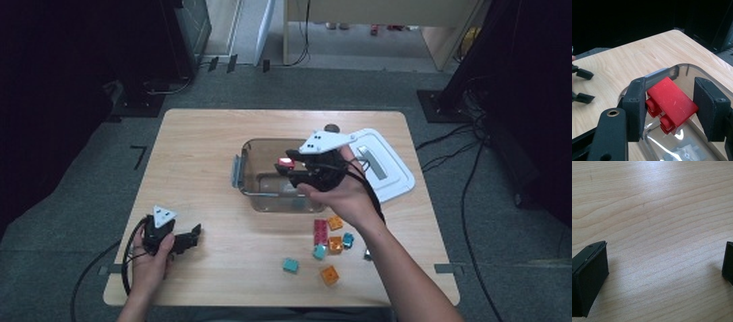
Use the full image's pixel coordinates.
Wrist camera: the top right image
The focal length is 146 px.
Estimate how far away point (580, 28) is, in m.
0.84
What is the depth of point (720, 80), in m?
0.43
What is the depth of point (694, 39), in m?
1.59
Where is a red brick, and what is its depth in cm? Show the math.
Pixel: (670, 101)
Opposite edges: (657, 116), (682, 91)
Size in pixels = √((682 - 657)² + (116 - 91)²) = 35 px
Real size ≈ 2.5 cm
Depth = focal length · real size / size in pixels = 146 · 2.5 / 35 = 10.4 cm
